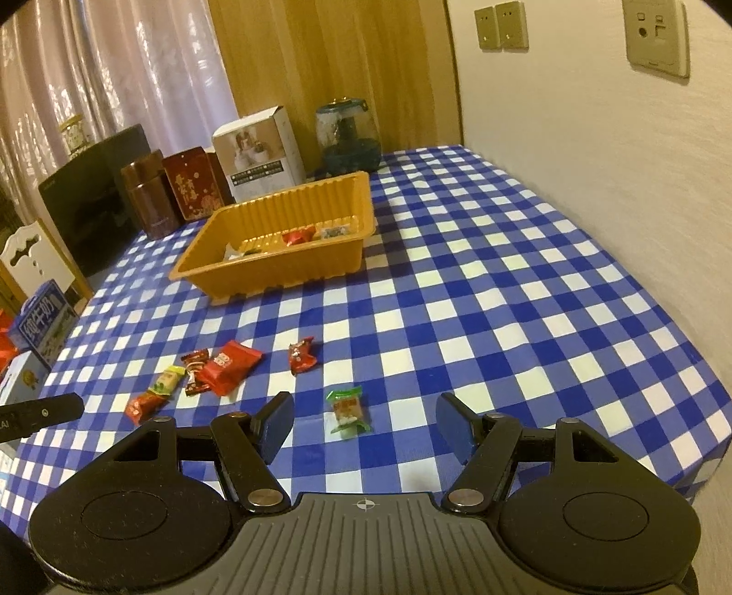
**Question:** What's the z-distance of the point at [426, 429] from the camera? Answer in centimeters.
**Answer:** Its depth is about 25.0 centimeters.

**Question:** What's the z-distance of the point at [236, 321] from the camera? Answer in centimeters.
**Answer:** Its depth is about 39.8 centimeters.

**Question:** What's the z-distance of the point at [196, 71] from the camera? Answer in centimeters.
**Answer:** Its depth is about 111.3 centimeters.

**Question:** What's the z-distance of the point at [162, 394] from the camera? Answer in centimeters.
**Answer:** Its depth is about 31.4 centimeters.

